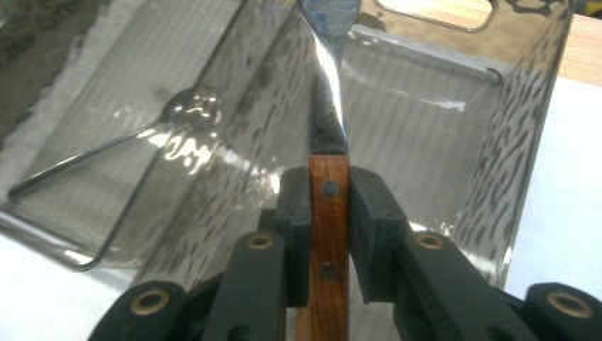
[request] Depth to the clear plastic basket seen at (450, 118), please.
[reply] 24.2 centimetres.
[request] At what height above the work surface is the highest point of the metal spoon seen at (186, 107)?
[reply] 7.5 centimetres.
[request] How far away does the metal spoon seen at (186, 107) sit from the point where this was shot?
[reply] 17.4 centimetres.
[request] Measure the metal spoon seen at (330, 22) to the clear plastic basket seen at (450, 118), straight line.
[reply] 17.3 centimetres.
